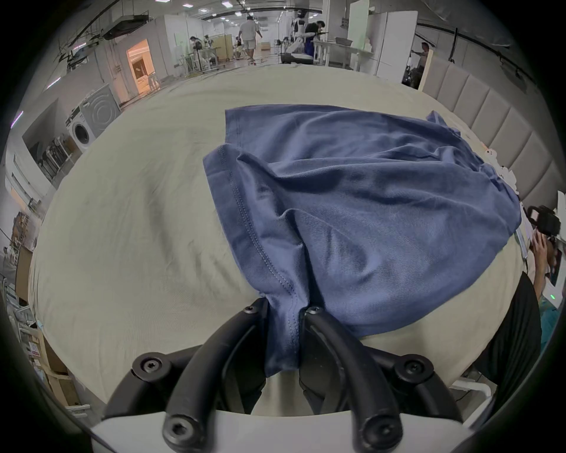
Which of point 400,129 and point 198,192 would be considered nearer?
point 198,192

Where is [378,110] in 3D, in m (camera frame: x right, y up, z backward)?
(0.229, 0.282, -0.300)

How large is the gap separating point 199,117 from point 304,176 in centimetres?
26.2

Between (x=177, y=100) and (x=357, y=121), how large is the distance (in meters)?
0.549

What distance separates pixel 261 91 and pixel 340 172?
33.3 centimetres

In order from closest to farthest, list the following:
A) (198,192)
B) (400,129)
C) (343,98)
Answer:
(198,192) < (400,129) < (343,98)

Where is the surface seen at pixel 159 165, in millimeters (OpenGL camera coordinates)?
(-176, 87, -186)

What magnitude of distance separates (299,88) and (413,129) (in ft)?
0.998

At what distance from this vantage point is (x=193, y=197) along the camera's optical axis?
0.157 m

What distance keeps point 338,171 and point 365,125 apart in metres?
0.146

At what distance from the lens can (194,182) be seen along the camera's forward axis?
6.57 inches

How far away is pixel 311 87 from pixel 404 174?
0.375 m

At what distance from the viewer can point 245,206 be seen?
16.7 cm

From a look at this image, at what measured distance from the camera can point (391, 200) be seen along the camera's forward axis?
177mm

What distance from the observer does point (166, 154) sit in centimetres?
19.7

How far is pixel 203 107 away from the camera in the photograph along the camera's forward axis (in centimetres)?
29.0

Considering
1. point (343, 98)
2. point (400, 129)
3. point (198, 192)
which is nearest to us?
point (198, 192)

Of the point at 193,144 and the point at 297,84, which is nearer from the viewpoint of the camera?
the point at 193,144

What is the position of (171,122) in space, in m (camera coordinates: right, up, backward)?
(-0.243, 0.227, -0.264)

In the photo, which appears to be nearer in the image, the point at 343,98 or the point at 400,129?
the point at 400,129

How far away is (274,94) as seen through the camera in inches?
12.33

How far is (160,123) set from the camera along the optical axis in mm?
274

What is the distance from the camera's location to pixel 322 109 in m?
0.250
